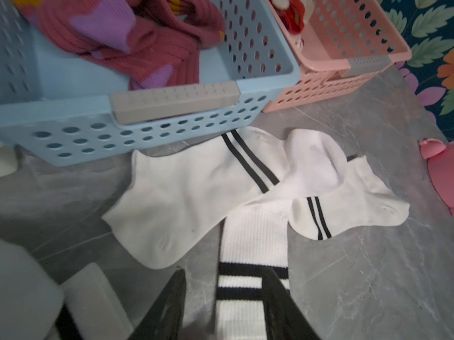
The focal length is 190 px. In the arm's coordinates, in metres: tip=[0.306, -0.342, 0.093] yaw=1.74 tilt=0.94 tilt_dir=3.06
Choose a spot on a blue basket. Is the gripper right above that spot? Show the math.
Blue basket: at (29, 105)
Spot straight below the gripper: (198, 272)
Offset right in the picture ≈ -0.101 m
Offset up in the picture ≈ 0.070 m
Picture right, in the arm's axes = (cos(yaw), sin(yaw)) = (cos(1.74), sin(1.74)) = (-0.168, 0.986)
Picture up, in the arm's axes = (-sin(yaw), cos(yaw)) = (-0.986, -0.168)
Move = offset right × picture right + offset up × picture up = -0.101 × (-0.168, 0.986) + 0.070 × (-0.986, -0.168) = (-0.052, -0.111) m
Target = tip + move = (0.306, -0.342) + (-0.052, -0.111) = (0.254, -0.453) m
Length of the move = √((-0.052)² + (-0.111)²) = 0.123 m
Lined up (within 0.02 m)? 0.123 ≥ 0.02, so no
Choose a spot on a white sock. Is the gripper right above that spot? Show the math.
White sock: at (188, 188)
Spot straight below the gripper: (198, 272)
Offset right in the picture ≈ -0.016 m
Offset up in the picture ≈ 0.068 m
Picture right, in the arm's axes = (cos(yaw), sin(yaw)) = (cos(1.74), sin(1.74)) = (-0.168, 0.986)
Picture up, in the arm's axes = (-sin(yaw), cos(yaw)) = (-0.986, -0.168)
Move = offset right × picture right + offset up × picture up = -0.016 × (-0.168, 0.986) + 0.068 × (-0.986, -0.168) = (-0.064, -0.027) m
Target = tip + move = (0.306, -0.342) + (-0.064, -0.027) = (0.242, -0.369) m
Length of the move = √((-0.064)² + (-0.027)²) = 0.069 m
Lined up (within 0.02 m)? 0.069 ≥ 0.02, so no
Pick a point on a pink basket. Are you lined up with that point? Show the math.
Pink basket: at (354, 43)
Spot straight below the gripper: (198, 272)
Offset right in the picture ≈ 0.218 m
Offset up in the picture ≈ 0.303 m
Picture right, in the arm's axes = (cos(yaw), sin(yaw)) = (cos(1.74), sin(1.74)) = (-0.168, 0.986)
Picture up, in the arm's axes = (-sin(yaw), cos(yaw)) = (-0.986, -0.168)
Move = offset right × picture right + offset up × picture up = 0.218 × (-0.168, 0.986) + 0.303 × (-0.986, -0.168) = (-0.335, 0.164) m
Target = tip + move = (0.306, -0.342) + (-0.335, 0.164) = (-0.029, -0.178) m
Length of the move = √((-0.335)² + 0.164²) = 0.373 m
Lined up (within 0.02 m)? 0.373 ≥ 0.02, so no
